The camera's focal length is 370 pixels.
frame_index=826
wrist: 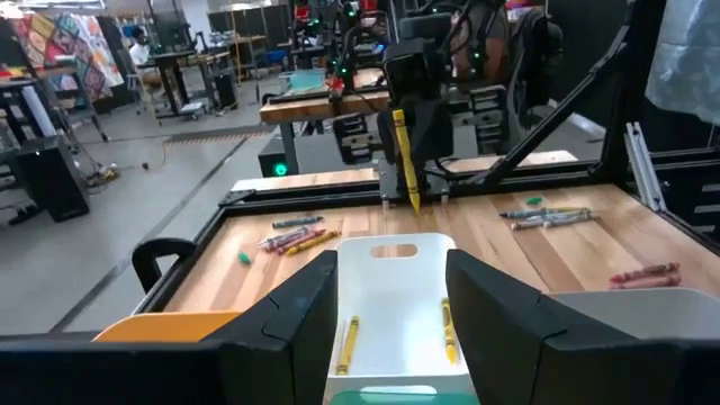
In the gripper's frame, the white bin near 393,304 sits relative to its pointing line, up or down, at 212 mm down.
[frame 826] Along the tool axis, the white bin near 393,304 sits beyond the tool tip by 284 mm.
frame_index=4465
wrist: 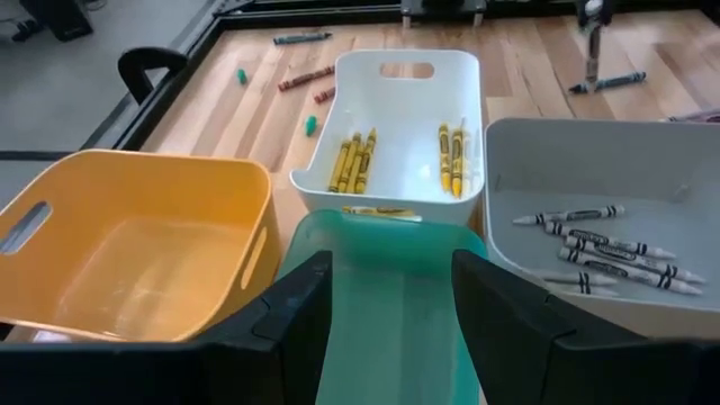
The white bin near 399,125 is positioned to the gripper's right.
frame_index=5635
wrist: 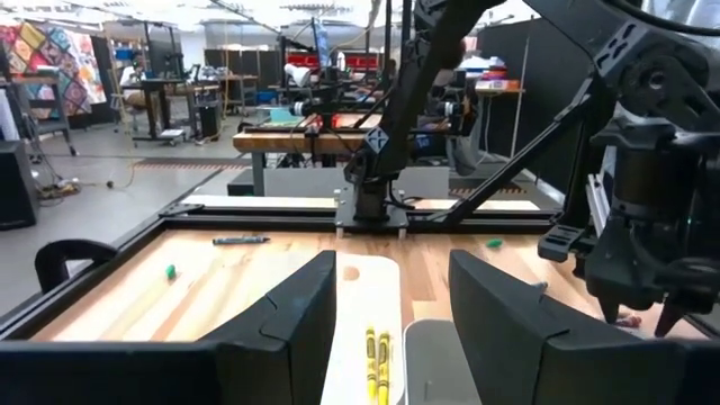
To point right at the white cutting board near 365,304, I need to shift 7 mm to the left and 179 mm down.
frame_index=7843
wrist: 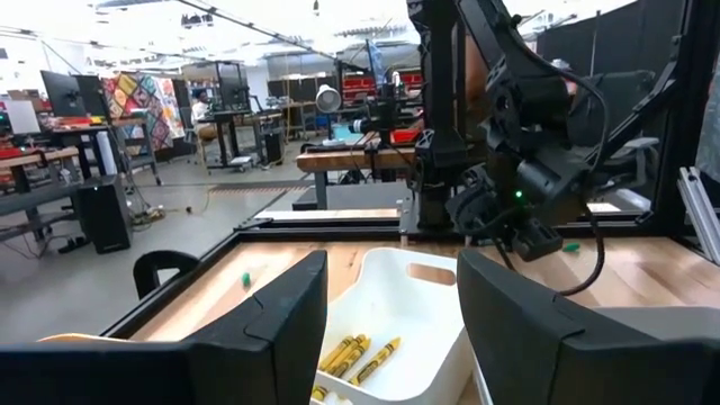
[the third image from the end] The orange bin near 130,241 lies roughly 324 mm from the fingertips.
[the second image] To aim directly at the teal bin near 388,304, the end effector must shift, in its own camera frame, down.
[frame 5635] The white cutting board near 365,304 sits 394 mm from the camera.
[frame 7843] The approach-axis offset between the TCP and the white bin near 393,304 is 248 mm.
